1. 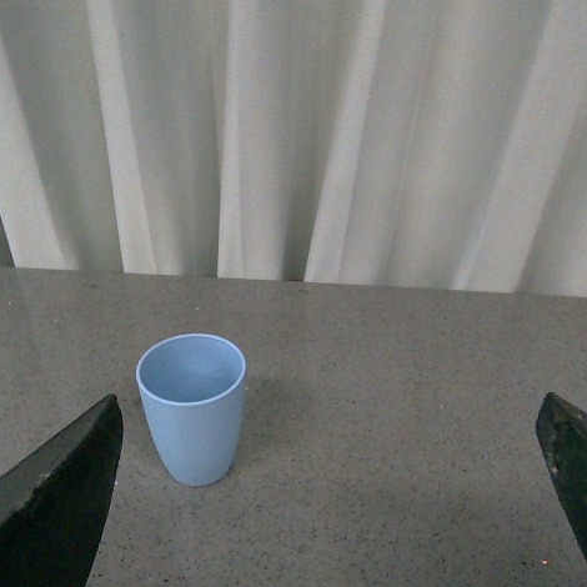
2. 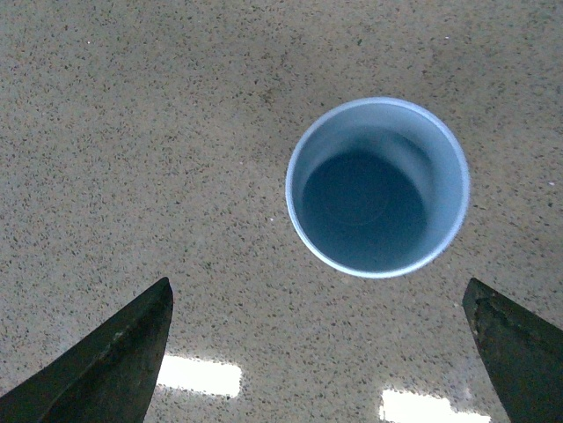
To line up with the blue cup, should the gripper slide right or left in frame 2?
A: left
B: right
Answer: B
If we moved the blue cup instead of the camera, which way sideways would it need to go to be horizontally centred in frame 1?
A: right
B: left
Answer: A
